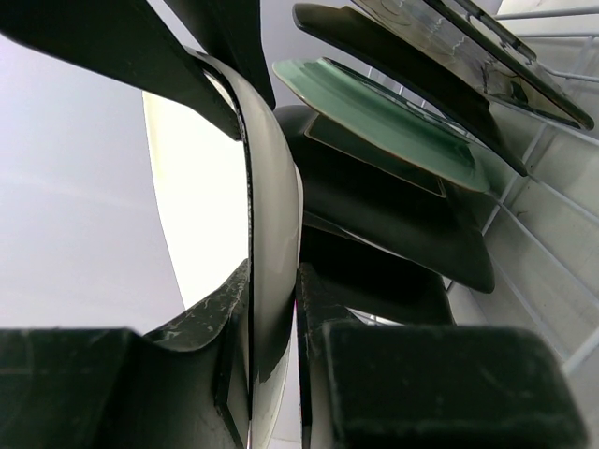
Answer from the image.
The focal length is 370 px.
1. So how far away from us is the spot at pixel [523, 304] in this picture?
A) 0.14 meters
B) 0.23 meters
B) 0.23 meters
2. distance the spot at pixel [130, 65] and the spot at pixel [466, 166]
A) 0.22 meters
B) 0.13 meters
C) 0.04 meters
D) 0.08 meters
A) 0.22 meters
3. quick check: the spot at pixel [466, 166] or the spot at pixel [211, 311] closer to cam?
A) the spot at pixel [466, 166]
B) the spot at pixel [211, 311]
B) the spot at pixel [211, 311]
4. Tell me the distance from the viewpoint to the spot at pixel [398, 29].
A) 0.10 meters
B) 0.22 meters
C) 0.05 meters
B) 0.22 meters
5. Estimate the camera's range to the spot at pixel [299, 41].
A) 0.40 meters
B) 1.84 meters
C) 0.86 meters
A) 0.40 meters
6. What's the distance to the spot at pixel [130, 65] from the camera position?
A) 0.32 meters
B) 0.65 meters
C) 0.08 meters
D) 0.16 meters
C) 0.08 meters
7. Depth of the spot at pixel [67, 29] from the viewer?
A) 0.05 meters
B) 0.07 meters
B) 0.07 meters
